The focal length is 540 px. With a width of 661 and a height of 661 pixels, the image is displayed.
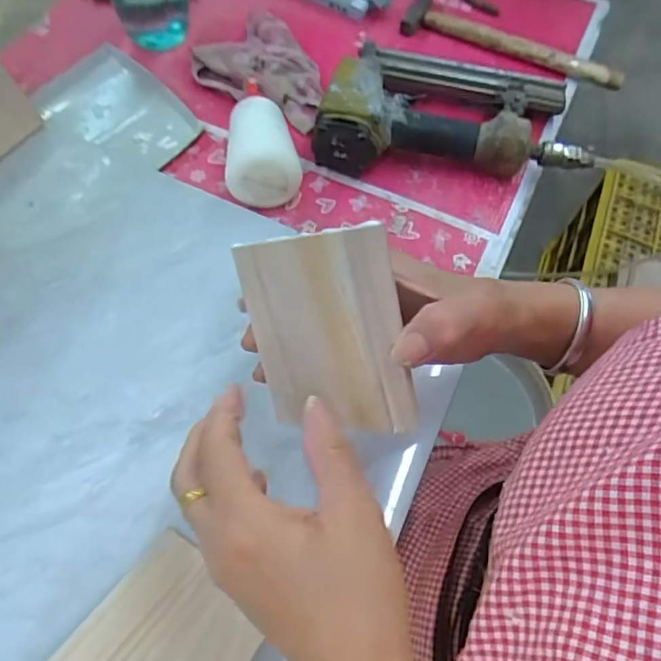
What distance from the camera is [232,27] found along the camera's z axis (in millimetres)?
609

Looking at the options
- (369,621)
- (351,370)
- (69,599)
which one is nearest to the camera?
(369,621)

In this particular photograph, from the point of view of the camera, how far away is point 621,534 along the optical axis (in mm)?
172

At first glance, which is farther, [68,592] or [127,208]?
[127,208]

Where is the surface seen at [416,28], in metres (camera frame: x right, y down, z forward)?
(0.097, -0.343, 0.607)

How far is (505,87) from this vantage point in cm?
53.6

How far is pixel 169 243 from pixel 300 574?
12.33 inches

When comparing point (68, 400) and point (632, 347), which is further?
point (68, 400)

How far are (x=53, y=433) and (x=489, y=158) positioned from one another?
42.5 cm

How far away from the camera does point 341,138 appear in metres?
0.470

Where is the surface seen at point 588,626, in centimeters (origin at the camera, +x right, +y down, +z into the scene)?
(8.0, 9.2, 16.7)

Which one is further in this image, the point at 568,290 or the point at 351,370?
the point at 568,290

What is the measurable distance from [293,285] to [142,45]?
1.542ft

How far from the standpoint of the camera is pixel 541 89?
0.544 m

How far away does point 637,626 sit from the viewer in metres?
0.158

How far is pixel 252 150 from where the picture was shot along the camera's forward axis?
0.442 m

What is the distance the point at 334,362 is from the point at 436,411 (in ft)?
0.442

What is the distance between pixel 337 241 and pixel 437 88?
36.2 centimetres

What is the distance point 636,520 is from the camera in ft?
0.557

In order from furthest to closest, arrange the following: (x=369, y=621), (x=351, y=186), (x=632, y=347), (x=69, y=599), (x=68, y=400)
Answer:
1. (x=351, y=186)
2. (x=68, y=400)
3. (x=69, y=599)
4. (x=632, y=347)
5. (x=369, y=621)

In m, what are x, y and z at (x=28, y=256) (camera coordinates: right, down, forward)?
(-0.245, -0.060, 0.435)

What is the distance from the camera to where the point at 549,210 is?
150.4 cm

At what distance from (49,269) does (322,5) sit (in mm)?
445
